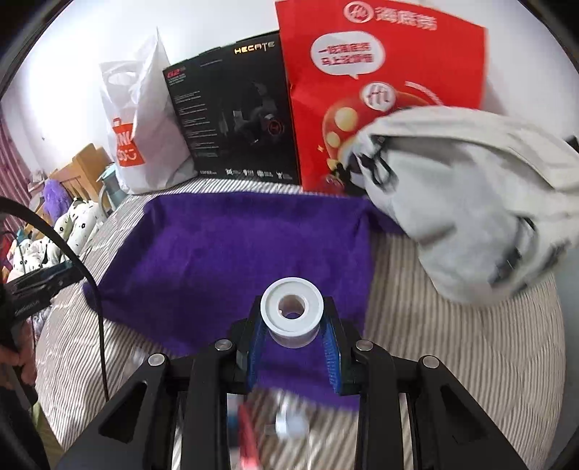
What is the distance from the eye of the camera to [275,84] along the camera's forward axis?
0.726 feet

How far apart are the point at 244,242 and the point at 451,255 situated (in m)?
0.230

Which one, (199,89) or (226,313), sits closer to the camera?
(226,313)

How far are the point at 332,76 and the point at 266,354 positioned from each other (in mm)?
284

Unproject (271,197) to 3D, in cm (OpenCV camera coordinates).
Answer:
(-2.8, -6.1, 27.5)

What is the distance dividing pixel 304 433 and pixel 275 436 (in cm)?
2.9

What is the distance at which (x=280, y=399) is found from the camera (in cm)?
16.0

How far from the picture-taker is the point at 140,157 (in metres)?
0.303

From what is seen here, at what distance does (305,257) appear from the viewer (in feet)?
0.813

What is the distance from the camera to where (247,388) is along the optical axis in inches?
2.40

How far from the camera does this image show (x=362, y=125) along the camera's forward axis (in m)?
0.212

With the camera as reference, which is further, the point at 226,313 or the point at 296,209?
the point at 296,209

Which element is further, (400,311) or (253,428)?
(400,311)

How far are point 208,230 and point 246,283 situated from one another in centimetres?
11.0

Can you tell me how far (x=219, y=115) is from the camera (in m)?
0.279

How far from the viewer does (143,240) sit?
28.5 centimetres

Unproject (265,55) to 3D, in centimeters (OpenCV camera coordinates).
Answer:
(-3.4, -22.6, 19.1)
